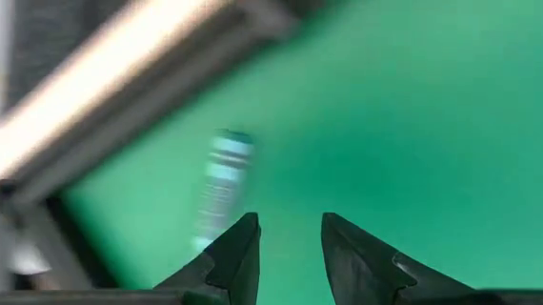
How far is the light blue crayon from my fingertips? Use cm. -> 4.7 centimeters.
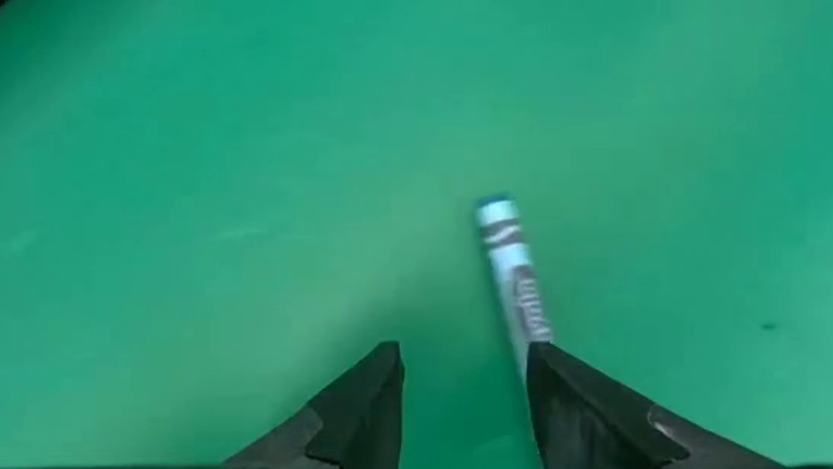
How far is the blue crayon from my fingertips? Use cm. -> 2.9 centimeters.
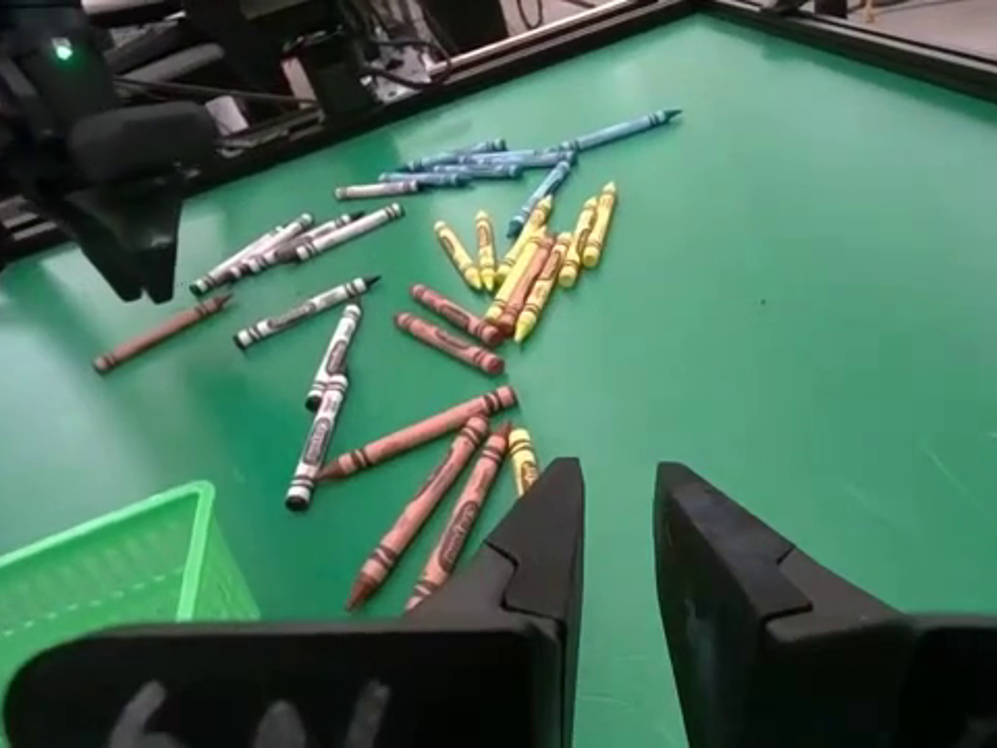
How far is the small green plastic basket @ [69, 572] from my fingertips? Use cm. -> 19.8 centimeters.
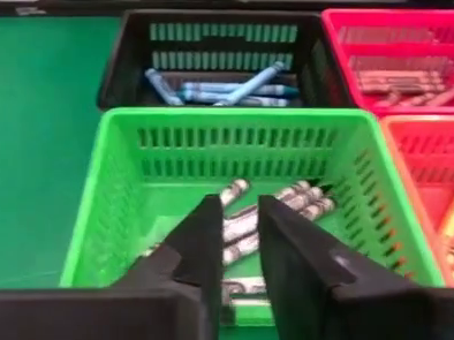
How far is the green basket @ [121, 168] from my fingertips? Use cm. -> 11.7 centimeters.
